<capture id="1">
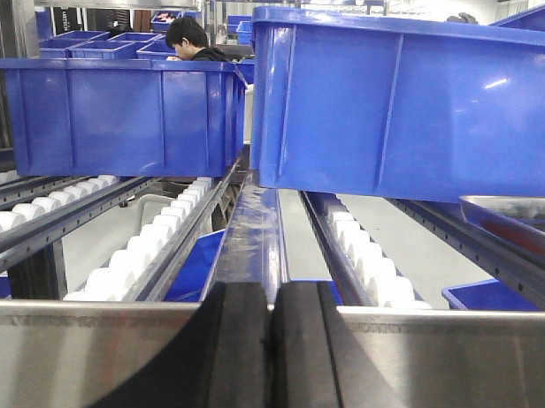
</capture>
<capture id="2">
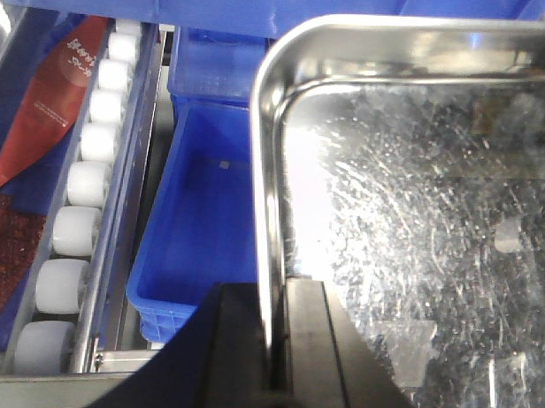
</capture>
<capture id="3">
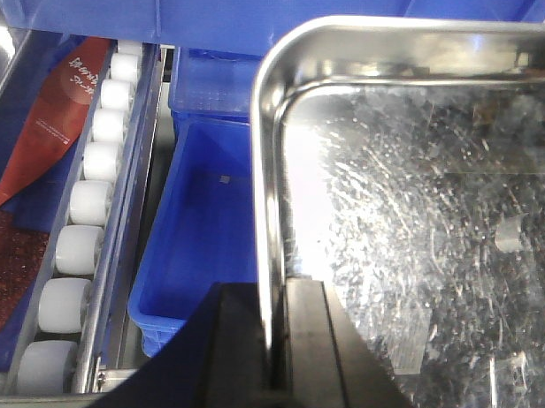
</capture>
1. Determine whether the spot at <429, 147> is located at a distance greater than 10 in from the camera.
nope
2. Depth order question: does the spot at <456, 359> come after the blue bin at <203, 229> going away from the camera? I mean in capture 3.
nope
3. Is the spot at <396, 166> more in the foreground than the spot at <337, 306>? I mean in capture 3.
nope
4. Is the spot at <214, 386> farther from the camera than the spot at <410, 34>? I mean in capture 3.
nope
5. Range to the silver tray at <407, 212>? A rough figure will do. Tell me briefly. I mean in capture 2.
From where the picture was taken, the silver tray at <407, 212> is about 6 in away.
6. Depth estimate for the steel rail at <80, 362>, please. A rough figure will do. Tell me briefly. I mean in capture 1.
The range from the camera to the steel rail at <80, 362> is 6 in.
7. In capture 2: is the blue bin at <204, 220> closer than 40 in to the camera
yep
